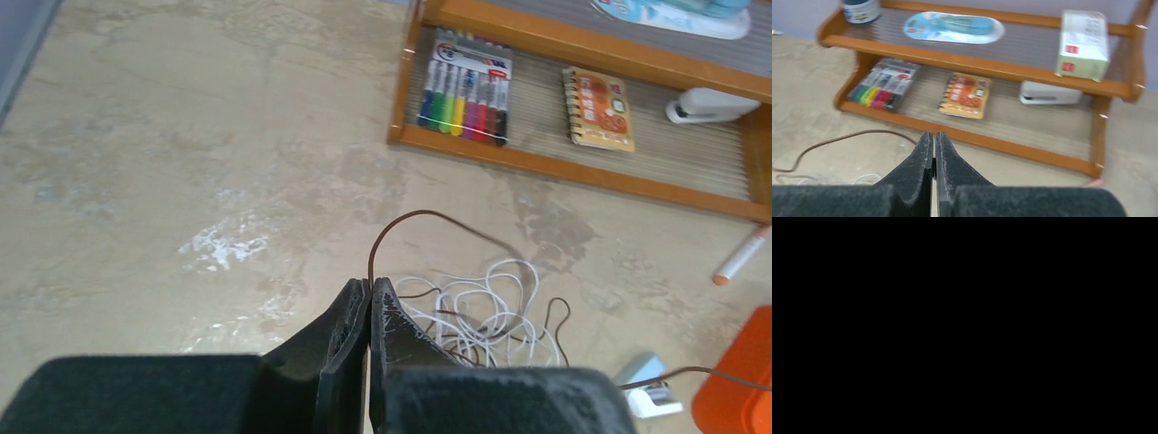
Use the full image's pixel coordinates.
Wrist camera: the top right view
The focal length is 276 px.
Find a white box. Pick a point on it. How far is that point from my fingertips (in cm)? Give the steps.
Where the fingertips would meet: at (934, 137), depth ≈ 15.0 cm
White box: at (1081, 45), depth ≈ 34.6 cm
Forward = object depth − fingertip depth = 34.6 − 15.0 = 19.6 cm
Right of the fingertips ≈ 18.5 cm
Down from the fingertips ≈ -9.7 cm
Distance = √(forward² + right² + down²) = √(19.6² + 18.5² + (-9.7)²) = 28.6 cm
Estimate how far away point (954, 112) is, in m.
0.508
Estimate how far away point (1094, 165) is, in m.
0.413
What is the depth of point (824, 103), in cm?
60.1
